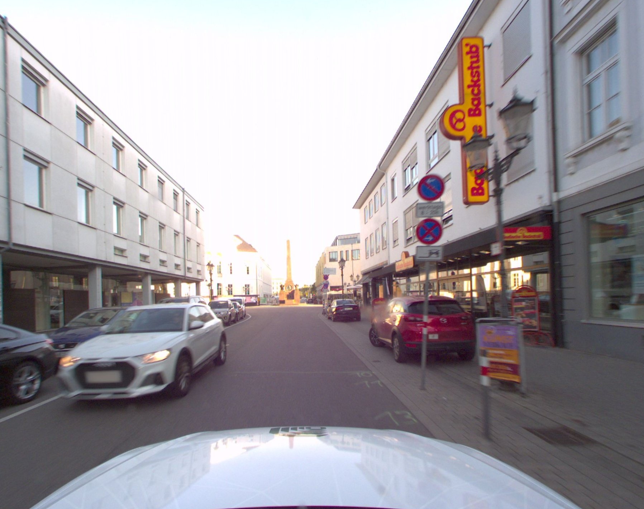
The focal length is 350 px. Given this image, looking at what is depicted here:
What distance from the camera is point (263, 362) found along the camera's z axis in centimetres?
784

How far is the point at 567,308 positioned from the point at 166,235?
84.1 feet

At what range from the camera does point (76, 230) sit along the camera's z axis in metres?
15.6

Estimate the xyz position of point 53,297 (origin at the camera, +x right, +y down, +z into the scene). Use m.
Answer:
(-14.93, 2.32, 17.88)

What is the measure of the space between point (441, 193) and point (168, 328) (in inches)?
193

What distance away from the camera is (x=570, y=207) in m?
9.44

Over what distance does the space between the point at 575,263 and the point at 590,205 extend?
1.40 metres

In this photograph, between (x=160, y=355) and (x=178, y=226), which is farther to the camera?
(x=178, y=226)

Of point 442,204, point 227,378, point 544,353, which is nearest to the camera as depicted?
point 442,204

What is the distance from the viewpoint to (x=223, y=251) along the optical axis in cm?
7617

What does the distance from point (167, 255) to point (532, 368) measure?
2566 cm

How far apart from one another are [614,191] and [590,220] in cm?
103

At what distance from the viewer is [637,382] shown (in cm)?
586

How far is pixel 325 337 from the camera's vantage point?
13.1 m

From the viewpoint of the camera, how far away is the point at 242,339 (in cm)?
1216

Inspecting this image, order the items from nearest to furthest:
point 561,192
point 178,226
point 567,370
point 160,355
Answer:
point 160,355
point 567,370
point 561,192
point 178,226

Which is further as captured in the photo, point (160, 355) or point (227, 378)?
point (227, 378)

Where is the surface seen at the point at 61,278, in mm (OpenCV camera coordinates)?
(-19148, 1696, 23838)

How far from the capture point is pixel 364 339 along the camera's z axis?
12.3 m

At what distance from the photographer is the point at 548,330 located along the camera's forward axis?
395 inches

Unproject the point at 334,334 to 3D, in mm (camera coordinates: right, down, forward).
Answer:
(431, 3245, 14095)

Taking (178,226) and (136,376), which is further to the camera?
(178,226)

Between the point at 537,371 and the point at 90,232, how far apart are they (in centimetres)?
1887
